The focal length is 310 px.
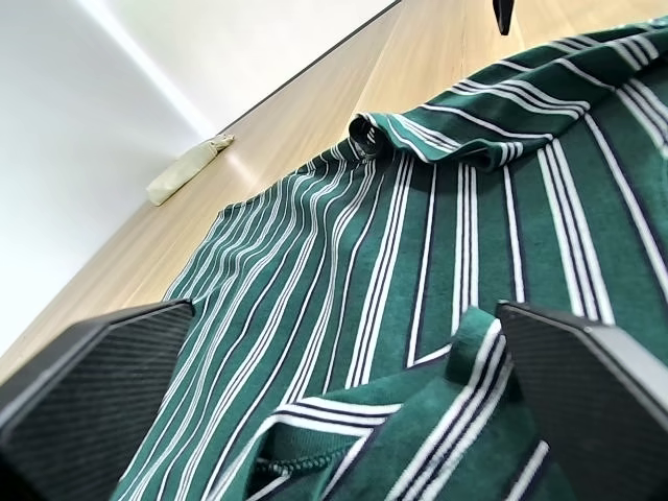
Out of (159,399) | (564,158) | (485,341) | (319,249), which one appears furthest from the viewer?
(319,249)

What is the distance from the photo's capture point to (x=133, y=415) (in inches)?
2.58

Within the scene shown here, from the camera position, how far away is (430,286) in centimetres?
14.7

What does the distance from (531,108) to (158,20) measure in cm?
89.2

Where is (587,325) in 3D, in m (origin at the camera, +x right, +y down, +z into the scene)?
(0.049, 0.011, 0.062)

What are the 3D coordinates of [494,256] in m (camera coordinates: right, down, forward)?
(0.069, -0.007, 0.139)

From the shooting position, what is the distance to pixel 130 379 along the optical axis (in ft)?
0.21

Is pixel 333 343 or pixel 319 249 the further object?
pixel 319 249

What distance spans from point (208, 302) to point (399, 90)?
283 mm

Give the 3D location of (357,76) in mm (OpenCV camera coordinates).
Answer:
(28, -286, 464)

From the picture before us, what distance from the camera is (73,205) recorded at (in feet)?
2.20

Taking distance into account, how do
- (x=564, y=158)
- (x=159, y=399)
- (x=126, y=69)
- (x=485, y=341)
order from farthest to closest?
(x=126, y=69), (x=564, y=158), (x=485, y=341), (x=159, y=399)

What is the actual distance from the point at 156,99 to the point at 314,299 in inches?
36.02

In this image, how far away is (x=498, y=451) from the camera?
0.09 meters

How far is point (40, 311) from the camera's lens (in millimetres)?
602

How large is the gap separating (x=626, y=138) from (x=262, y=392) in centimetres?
20.9

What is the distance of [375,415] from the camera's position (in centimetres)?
11.4

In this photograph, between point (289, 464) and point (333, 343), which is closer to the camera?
point (289, 464)

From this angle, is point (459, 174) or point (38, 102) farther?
point (38, 102)

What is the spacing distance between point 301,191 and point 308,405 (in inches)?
8.12

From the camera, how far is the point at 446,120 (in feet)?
0.63

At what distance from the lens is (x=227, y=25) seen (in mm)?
697

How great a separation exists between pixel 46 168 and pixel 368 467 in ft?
2.79
